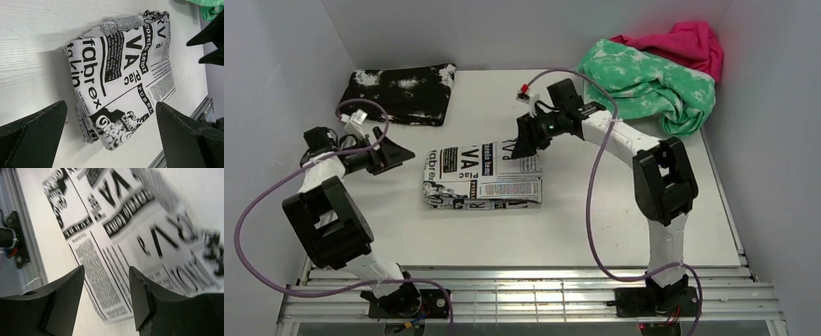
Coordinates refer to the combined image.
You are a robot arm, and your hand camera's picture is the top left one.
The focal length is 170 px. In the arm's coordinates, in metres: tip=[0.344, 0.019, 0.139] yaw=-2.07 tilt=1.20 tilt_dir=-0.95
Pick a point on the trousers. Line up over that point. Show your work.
Trousers: at (123, 72)
Where the gripper would land: (47, 104)
Offset right in the image ≈ 0.119 m
Offset up in the image ≈ 0.058 m
Image right, in the arm's axes = (cos(yaw), sin(yaw)) = (cos(-2.07), sin(-2.07)) = (-0.479, -0.878)
Image up, in the arm's axes = (-sin(yaw), cos(yaw)) = (0.878, -0.479)
Move = offset right × image right + offset up × image up = 0.119 × (-0.479, -0.878) + 0.058 × (0.878, -0.479) = (-0.006, -0.132) m
New position = tip + move = (0.344, 0.019) + (-0.006, -0.132) = (0.338, -0.113) m
Distance to move = √((-0.006)² + (-0.132)²) = 0.132 m
Lined up before moving (within 0.02 m)? 0.132 ≥ 0.02, so no
